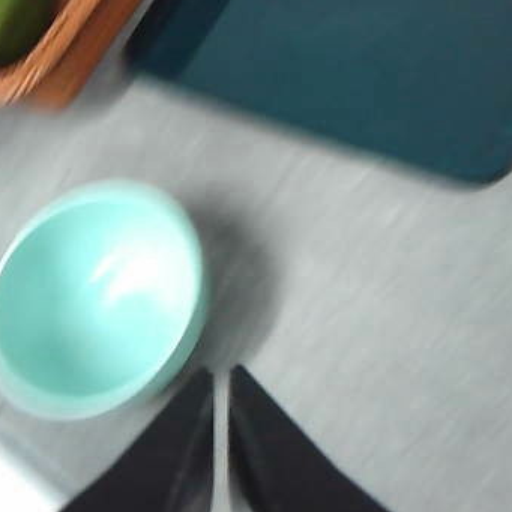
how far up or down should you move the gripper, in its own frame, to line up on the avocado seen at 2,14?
Go 3.8 cm up.
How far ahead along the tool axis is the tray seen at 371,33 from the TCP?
About 32.1 cm along the axis.
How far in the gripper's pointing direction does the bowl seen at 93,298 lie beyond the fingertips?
25.4 cm more.
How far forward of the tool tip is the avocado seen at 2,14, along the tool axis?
39.5 cm more.
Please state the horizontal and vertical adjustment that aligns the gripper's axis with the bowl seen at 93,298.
Go 7.4 cm left and 11.3 cm down.
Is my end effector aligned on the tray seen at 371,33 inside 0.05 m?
No
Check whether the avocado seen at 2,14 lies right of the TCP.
No
